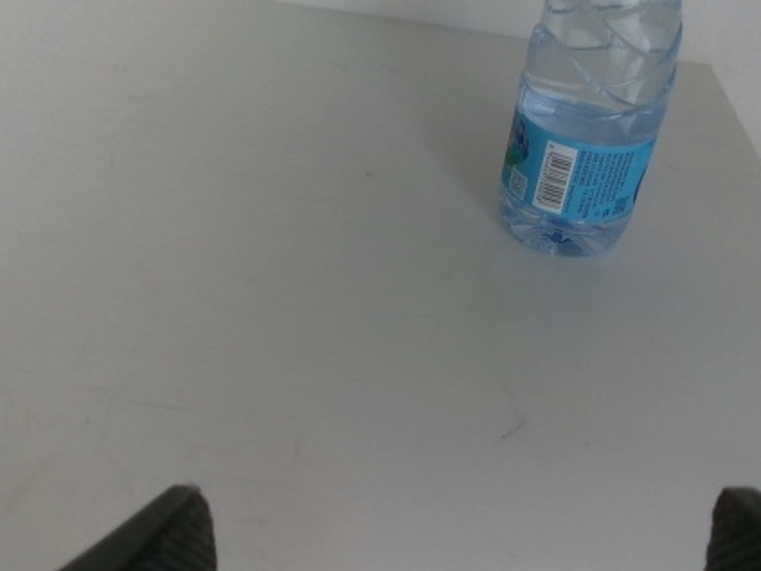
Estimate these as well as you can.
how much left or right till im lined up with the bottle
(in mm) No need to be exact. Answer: 65 millimetres right.
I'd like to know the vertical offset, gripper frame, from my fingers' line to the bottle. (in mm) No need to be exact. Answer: 47 millimetres up.
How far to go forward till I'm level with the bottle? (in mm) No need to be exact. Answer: About 252 millimetres.
